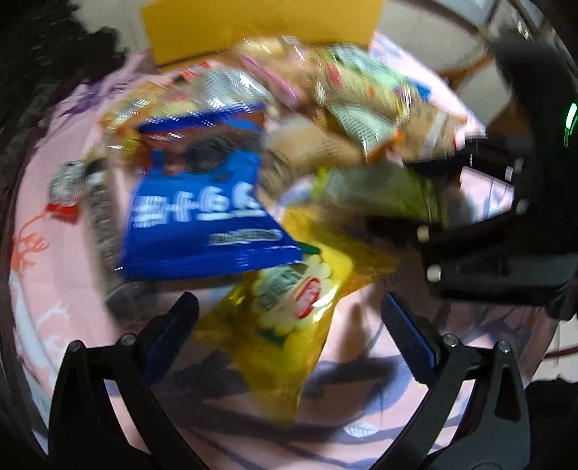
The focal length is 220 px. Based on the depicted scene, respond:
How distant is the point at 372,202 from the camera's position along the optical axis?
0.13m

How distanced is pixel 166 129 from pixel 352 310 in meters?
0.16

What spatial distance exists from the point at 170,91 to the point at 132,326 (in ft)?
0.65

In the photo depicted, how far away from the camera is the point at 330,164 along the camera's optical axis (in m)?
0.14

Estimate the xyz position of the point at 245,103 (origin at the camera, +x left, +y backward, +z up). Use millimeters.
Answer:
(36, -162, 106)

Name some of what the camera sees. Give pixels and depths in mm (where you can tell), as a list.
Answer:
- yellow packet (289,318)
- blue packet (202,217)
- green packet (379,188): 138 mm

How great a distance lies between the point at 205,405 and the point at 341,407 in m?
0.09

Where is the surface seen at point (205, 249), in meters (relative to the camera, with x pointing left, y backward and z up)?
(0.037, -0.093, -0.008)

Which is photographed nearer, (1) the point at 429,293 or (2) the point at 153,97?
(1) the point at 429,293

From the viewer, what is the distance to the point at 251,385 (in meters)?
0.11

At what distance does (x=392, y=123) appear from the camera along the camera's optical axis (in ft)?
0.55

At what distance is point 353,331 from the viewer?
0.12 meters

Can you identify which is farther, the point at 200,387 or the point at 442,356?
the point at 200,387

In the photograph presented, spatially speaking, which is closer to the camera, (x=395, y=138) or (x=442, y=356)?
(x=442, y=356)

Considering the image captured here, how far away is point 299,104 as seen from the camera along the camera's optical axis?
161 mm

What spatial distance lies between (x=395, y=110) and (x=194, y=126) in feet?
0.56

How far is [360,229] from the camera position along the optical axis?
0.489 ft

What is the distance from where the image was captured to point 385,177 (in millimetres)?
143
